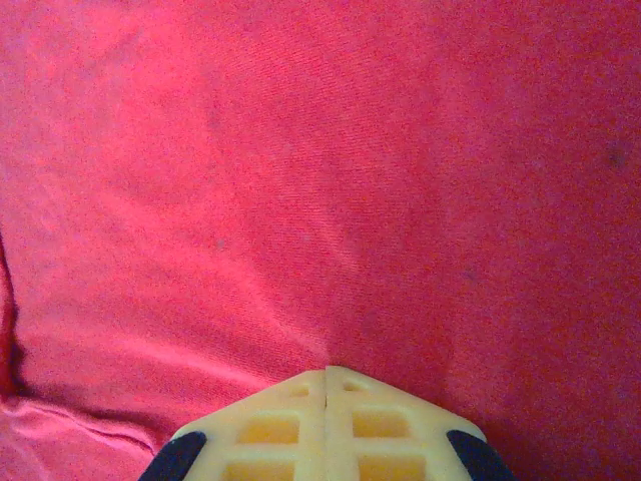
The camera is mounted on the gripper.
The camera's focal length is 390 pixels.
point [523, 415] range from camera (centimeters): 6.8
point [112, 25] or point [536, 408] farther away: point [112, 25]
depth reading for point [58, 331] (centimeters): 20.2
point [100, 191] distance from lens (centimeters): 16.3
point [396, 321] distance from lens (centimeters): 8.2
